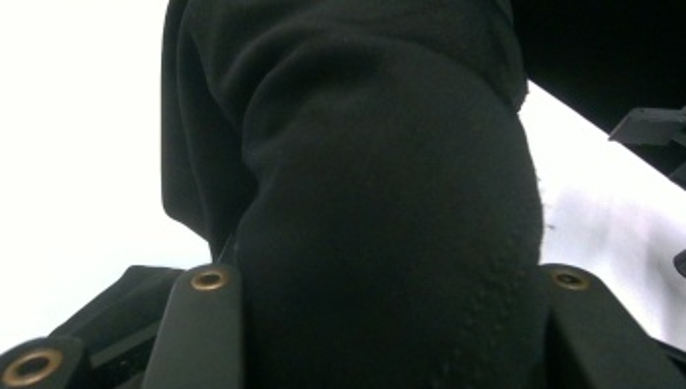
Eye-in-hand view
Can you tell how far pixel x=394, y=327 is from the camera in centimetres?
6.1
At what distance from the camera does the black cloth at x=368, y=193 appear in centimetres?
6.9
What's the depth of pixel x=268, y=40 in this frame in centimetres?
8.6
